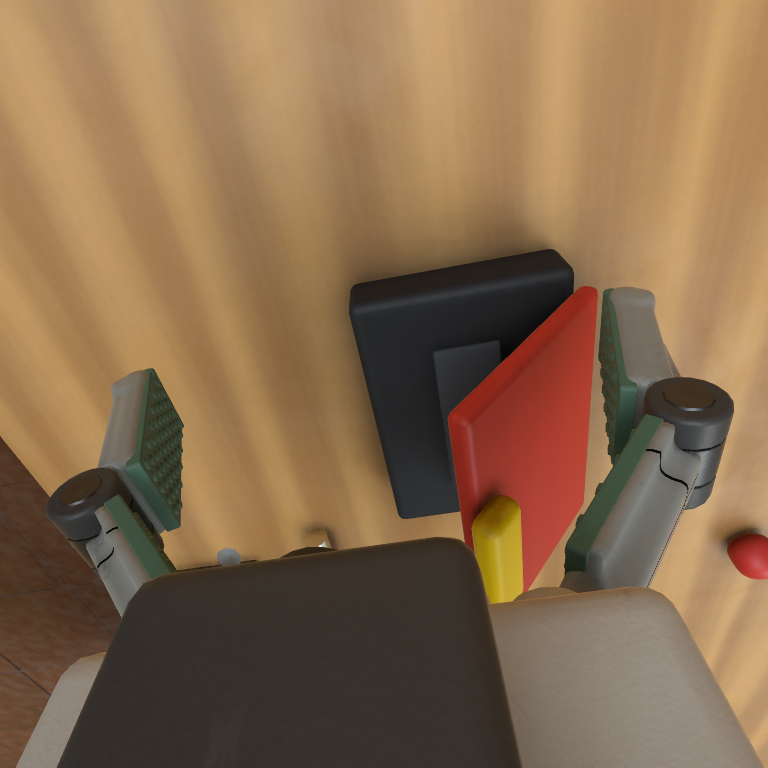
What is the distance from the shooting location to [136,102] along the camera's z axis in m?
0.18

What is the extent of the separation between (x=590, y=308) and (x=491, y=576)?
0.10 m

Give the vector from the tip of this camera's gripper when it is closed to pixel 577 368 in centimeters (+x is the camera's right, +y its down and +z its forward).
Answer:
(7.6, 0.1, 2.9)

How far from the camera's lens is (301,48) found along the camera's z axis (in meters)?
0.17

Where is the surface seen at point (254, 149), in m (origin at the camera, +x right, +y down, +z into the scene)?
(-0.049, -0.088, 0.185)

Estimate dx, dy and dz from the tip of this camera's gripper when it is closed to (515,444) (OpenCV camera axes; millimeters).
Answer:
(45, 27, 3)

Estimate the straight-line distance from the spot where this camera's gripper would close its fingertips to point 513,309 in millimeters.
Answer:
70

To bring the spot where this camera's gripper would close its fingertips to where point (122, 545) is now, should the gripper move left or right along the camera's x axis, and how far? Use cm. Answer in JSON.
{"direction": "left", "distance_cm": 4.9}

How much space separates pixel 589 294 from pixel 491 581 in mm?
106

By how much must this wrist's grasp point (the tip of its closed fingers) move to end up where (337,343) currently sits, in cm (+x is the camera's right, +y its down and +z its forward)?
(-2.0, -1.2, 7.5)

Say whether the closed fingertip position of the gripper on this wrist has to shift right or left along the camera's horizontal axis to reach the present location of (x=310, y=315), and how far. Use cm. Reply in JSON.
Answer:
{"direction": "left", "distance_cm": 3.1}

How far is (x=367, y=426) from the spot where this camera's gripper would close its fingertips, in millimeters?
108

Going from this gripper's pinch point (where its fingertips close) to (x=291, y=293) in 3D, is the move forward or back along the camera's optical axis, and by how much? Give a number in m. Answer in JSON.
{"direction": "forward", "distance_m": 0.060}

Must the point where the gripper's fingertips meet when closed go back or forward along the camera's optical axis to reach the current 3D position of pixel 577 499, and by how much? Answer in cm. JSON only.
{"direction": "forward", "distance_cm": 7.7}

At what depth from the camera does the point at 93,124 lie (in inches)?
7.05

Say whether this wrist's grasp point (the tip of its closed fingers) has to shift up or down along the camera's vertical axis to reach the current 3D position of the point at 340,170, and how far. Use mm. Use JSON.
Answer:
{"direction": "up", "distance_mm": 75}

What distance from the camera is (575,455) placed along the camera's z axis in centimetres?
21.4

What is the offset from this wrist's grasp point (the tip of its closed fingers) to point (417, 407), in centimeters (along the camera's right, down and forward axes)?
(1.7, 1.8, 6.5)

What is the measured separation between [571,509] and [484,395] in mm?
122

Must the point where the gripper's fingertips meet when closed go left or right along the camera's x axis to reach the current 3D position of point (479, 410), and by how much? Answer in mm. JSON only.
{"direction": "right", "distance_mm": 29}
